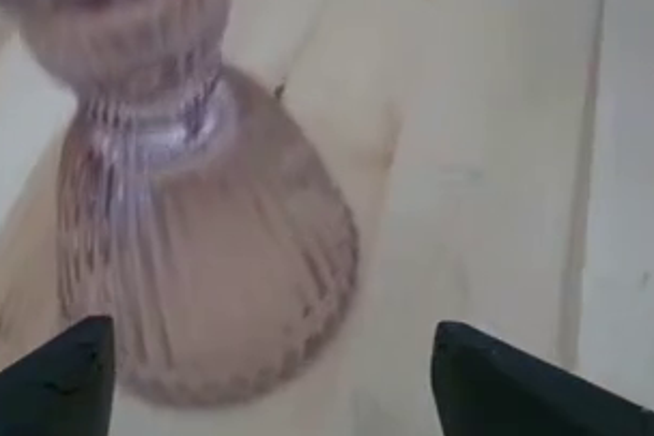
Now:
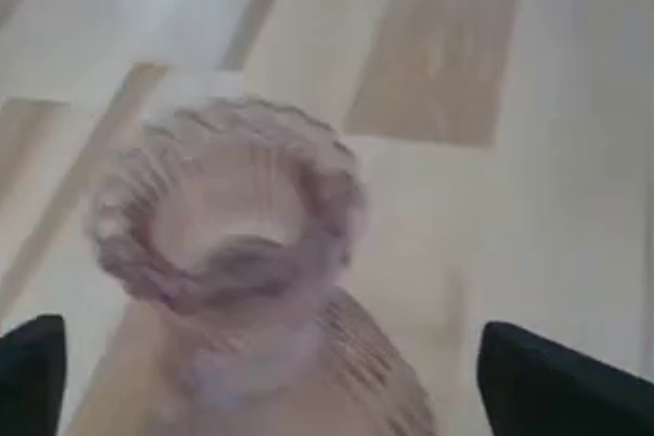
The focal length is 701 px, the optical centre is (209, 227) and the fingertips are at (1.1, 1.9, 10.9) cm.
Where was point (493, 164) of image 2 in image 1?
[439, 4]
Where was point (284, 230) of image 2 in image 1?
out of view
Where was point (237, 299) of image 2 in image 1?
[102, 4]
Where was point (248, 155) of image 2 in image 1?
out of view
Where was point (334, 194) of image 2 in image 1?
out of view
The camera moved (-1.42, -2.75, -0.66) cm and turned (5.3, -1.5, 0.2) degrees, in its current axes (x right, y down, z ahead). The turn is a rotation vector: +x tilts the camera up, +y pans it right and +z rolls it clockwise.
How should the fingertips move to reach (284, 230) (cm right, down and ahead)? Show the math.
Same point in image 1: out of view, so can't triangulate
Depth ≈ 9.7 cm
Right of the camera = (x - centre x) * depth / focal length = (284 - 209) * 9.7 / 701 = 1.0 cm
Down from the camera = (y - centre y) * depth / focal length = (230 - 227) * 9.7 / 701 = 0.0 cm
Offset = (right, down, depth) - fingertips = (1.0, 0.0, 9.7) - (1.1, 1.9, 10.9) = (-0.1, -1.9, -1.2) cm
If I closed now, would that point be between the fingertips? no
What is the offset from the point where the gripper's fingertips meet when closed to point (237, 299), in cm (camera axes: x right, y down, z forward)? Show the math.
Same point in image 1: (102, 4)
Lens distortion: small
Corrected for the turn = (102, 4) rotated by (-5.3, 1.5, -0.2) degrees = (122, 75)
Disparity in y = 75 - 299 = -224 px
Pixels from centre = 75 - 227 = -152 px
Depth = (focal length * move down - pixels from centre * move ahead) / disparity = (701 * (-2.75) - (-152) * (-0.66)) / (-224) = (-1927.75 - 100.32) / (-224) = -2028.07 / (-224) = 9.1 cm
Right of the camera = (x - centre x) * depth / focal length = (237 - 209) * 9.1 / 701 = 0.4 cm
Down from the camera = (y - centre y) * depth / focal length = (299 - 227) * 9.1 / 701 = 0.9 cm
Offset = (right, down, depth) - fingertips = (0.4, 0.9, 9.1) - (1.1, 1.9, 10.9) = (-0.7, -1.0, -1.8) cm
If I closed now, would that point be between the fingertips? maybe
